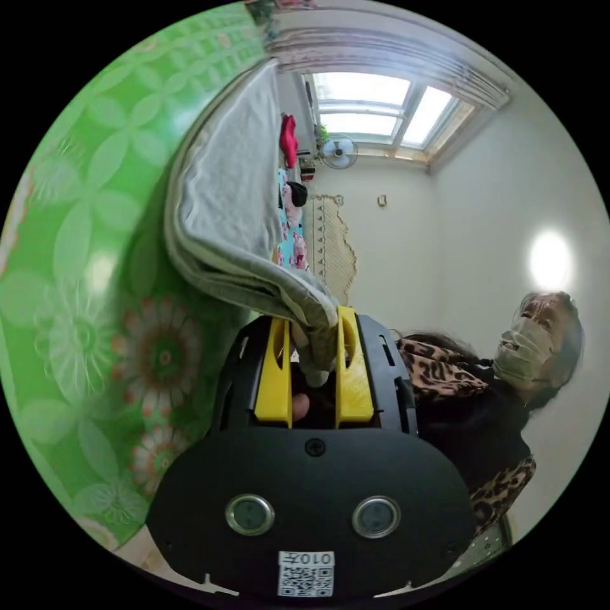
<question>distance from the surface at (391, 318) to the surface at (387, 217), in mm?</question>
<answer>2012 mm</answer>
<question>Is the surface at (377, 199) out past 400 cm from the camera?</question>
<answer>no</answer>
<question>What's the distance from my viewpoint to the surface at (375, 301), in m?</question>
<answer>3.357 m</answer>
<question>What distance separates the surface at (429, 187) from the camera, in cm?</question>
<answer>261.3 cm</answer>
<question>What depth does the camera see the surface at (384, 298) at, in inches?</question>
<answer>130.9 in</answer>
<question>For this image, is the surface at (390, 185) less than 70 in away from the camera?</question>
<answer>no</answer>
